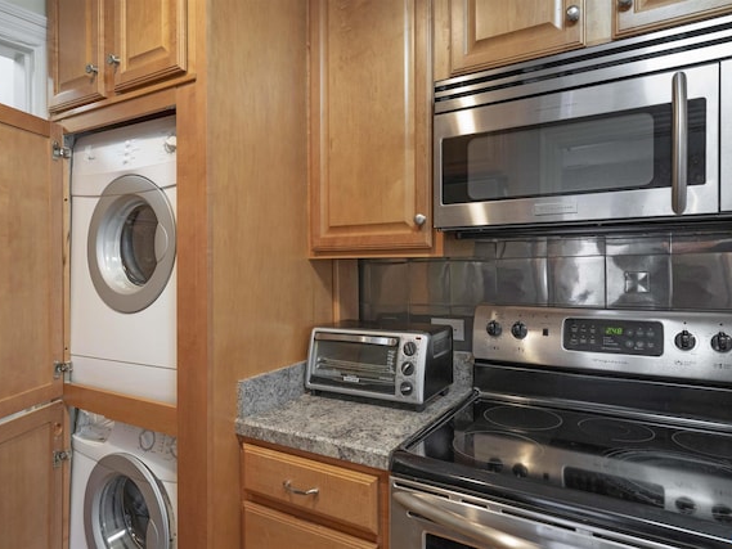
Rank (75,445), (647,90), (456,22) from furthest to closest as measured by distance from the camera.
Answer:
(75,445) → (456,22) → (647,90)

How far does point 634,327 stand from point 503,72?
826mm

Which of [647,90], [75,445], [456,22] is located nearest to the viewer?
[647,90]

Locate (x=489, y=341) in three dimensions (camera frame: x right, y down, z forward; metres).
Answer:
(0.41, 0.22, 1.61)

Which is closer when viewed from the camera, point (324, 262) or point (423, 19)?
point (423, 19)

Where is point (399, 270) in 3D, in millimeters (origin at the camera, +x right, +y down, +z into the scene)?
(130, -15, 1868)

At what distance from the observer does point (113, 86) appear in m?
1.47

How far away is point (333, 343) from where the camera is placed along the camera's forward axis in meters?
1.59

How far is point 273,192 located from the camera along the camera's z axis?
1508mm

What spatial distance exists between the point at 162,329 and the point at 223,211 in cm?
44

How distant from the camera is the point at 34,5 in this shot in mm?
1655

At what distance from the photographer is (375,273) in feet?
6.31

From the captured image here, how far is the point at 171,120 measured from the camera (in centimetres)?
143

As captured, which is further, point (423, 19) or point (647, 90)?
point (423, 19)

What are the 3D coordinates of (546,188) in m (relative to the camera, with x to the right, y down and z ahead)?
(0.49, -0.23, 1.31)

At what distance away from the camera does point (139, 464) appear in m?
1.53

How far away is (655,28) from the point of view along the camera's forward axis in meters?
1.17

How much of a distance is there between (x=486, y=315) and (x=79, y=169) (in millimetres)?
1514

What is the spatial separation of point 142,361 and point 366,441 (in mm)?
796

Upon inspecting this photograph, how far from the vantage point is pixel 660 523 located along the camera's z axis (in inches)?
33.8

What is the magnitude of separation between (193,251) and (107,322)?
0.54 metres

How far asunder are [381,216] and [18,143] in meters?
1.17
